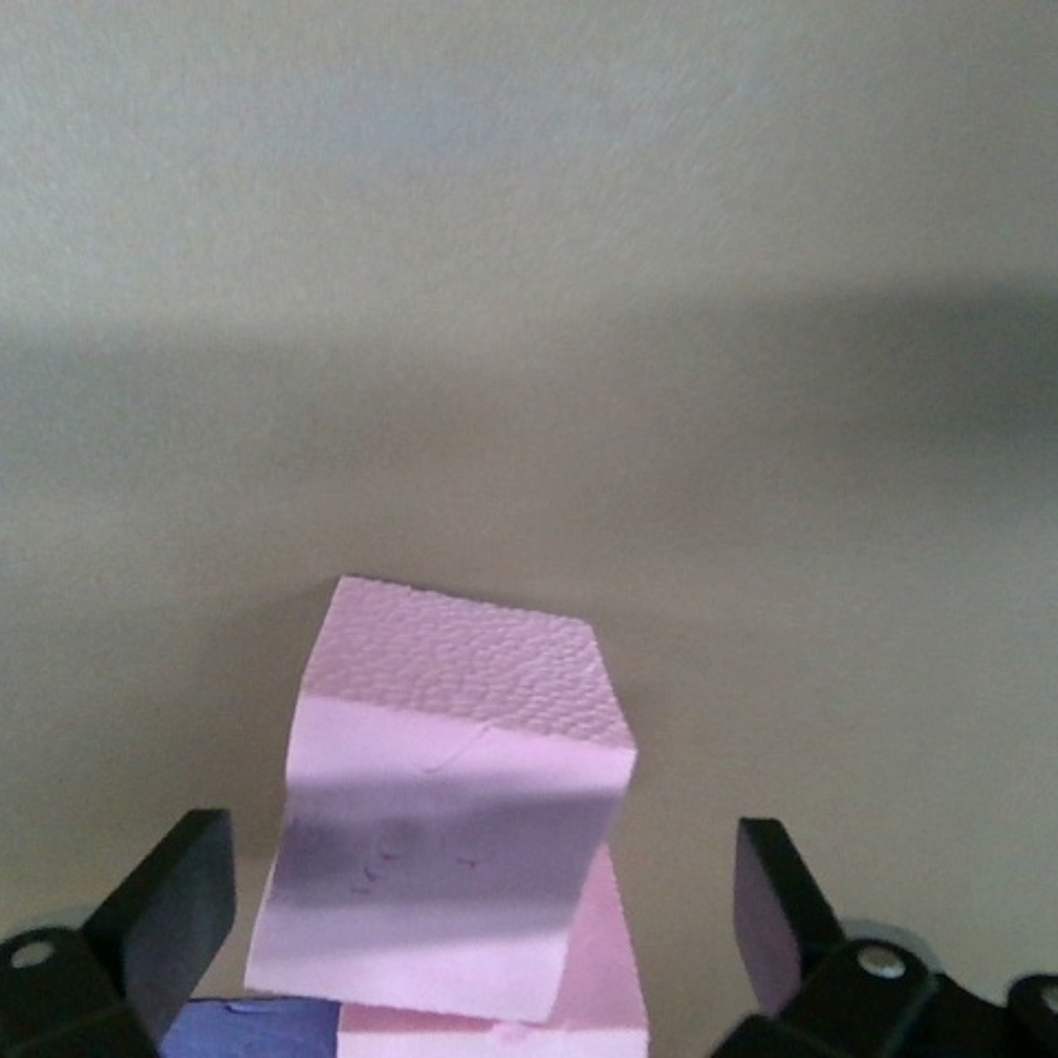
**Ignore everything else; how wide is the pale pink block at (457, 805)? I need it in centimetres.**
5.5

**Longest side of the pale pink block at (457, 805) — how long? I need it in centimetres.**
8.0

